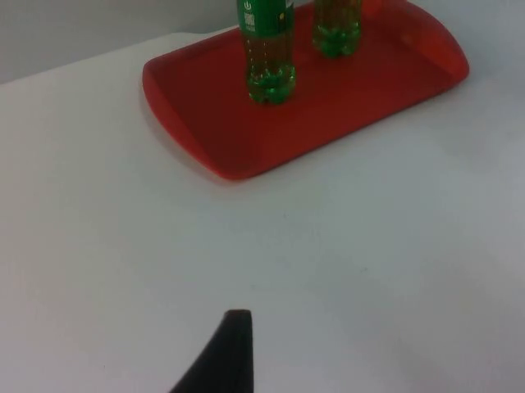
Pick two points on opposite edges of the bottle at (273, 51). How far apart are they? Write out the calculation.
Actual size ≈ 5.3 cm
Edges: (245, 52), (291, 51)
Size in the image = √((291 − 245)² + (52 − 51)²) = 46 px
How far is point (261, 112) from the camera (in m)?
0.607
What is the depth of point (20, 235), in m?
0.510
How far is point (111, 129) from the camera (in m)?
0.609
